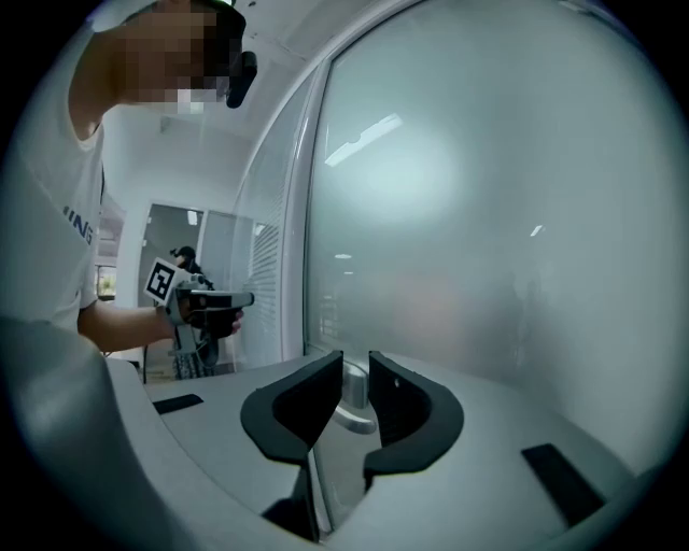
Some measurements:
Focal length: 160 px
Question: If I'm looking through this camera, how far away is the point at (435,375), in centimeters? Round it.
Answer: around 15 centimeters

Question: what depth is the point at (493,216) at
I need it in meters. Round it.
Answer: around 0.12 meters

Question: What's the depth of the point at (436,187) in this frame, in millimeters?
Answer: around 168 millimeters

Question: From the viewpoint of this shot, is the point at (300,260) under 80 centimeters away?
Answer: yes

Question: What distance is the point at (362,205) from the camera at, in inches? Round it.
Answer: around 10 inches

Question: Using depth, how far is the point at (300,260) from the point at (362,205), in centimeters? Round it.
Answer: around 17 centimeters

